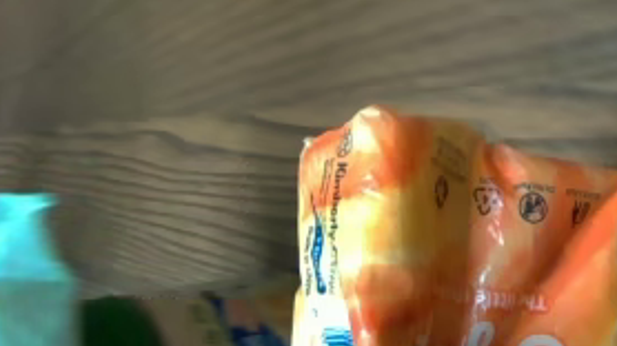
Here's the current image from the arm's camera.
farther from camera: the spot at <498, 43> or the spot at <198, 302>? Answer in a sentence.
The spot at <198, 302> is farther.
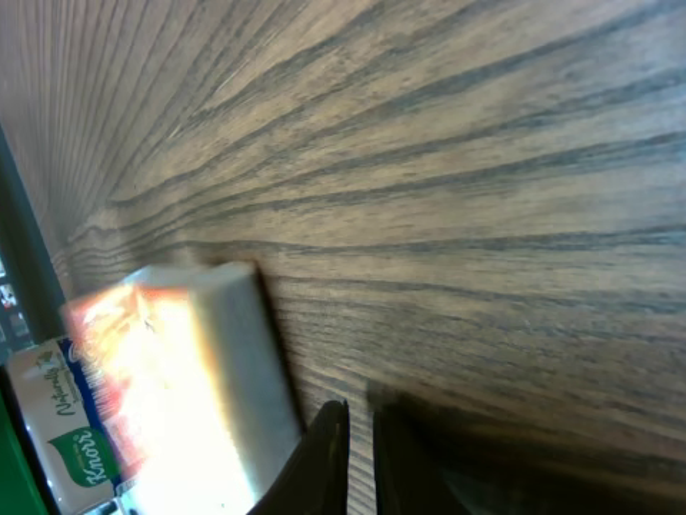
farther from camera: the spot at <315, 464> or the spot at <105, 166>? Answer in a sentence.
The spot at <105, 166> is farther.
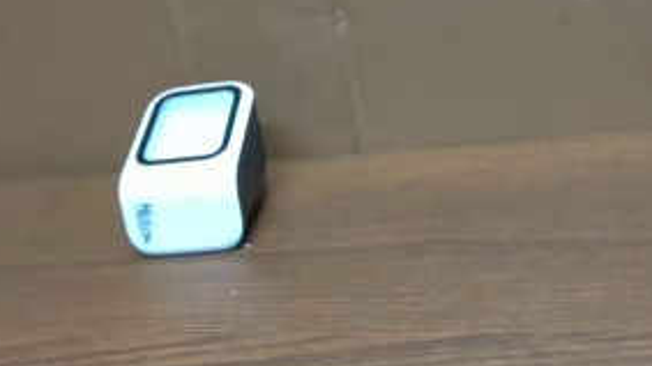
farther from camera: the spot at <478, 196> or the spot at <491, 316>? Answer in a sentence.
The spot at <478, 196> is farther.
